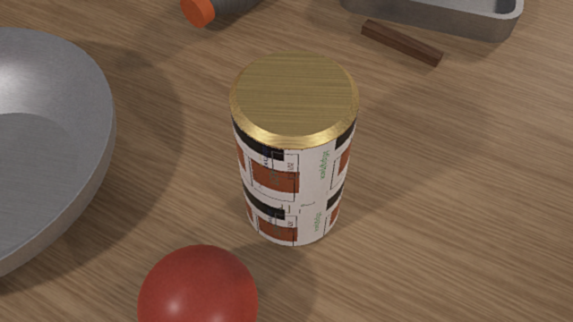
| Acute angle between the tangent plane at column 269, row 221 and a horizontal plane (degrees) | 90° |
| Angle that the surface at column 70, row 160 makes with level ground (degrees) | 0° |
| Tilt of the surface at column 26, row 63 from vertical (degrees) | 38° |
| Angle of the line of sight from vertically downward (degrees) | 34° |
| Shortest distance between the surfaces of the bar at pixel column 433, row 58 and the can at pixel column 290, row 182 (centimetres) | 15.3 centimetres |
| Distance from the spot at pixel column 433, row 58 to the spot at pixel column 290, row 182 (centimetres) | 22.8 centimetres |
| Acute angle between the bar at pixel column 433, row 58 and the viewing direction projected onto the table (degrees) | 54° |
